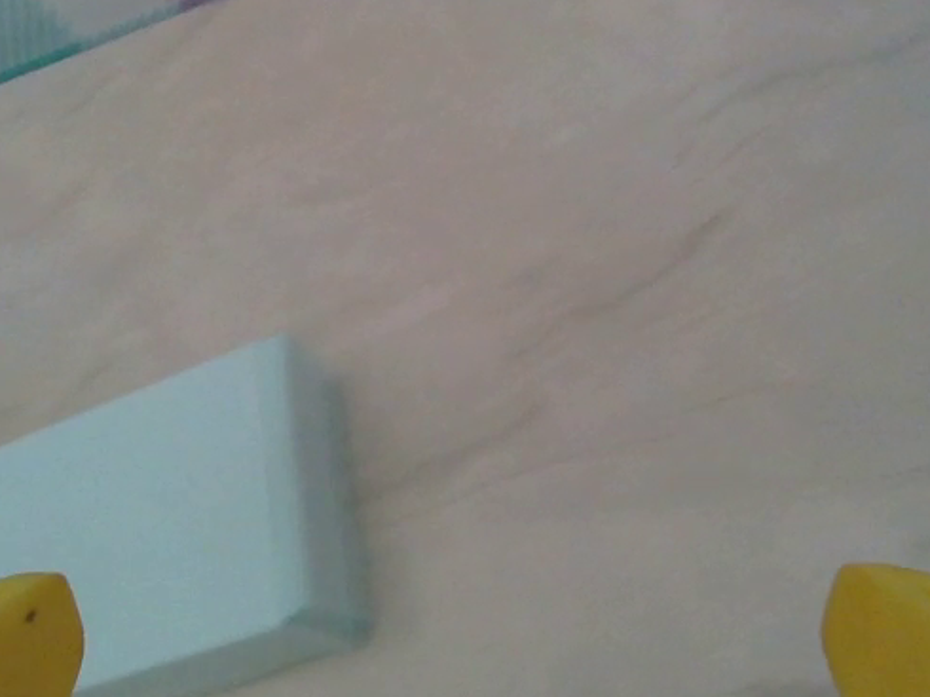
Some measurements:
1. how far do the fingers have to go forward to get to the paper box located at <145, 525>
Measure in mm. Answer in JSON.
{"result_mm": 130}
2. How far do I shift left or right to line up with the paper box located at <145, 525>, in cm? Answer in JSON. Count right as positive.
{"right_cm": -10.2}
